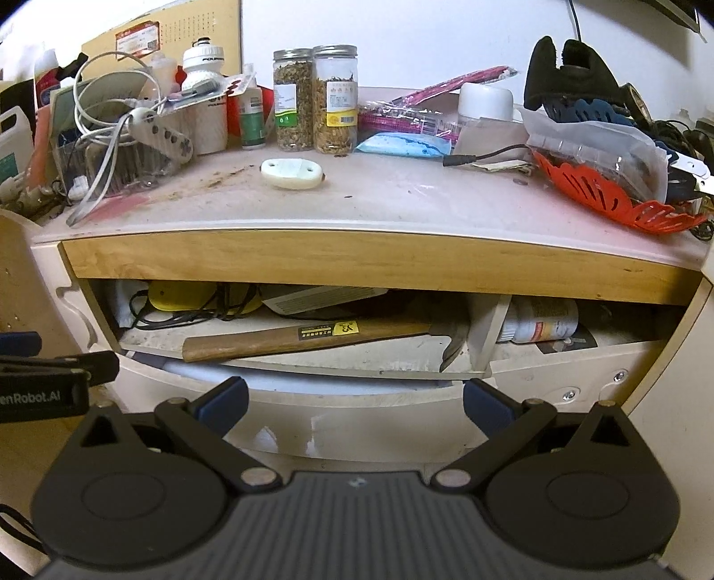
Input: Tell me the distance between the camera and the surface at column 426, row 46. Tell me briefly.
Output: Roughly 448 millimetres from the viewpoint.
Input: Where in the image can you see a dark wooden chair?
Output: I can't tell, because I don't see any dark wooden chair.
Input: desktop visible? Answer yes or no.
Output: Yes
Input: Of the surface at column 219, row 446 and the hammer at column 312, row 338, which one is farther from the camera? Tell me briefly.
Output: the hammer at column 312, row 338
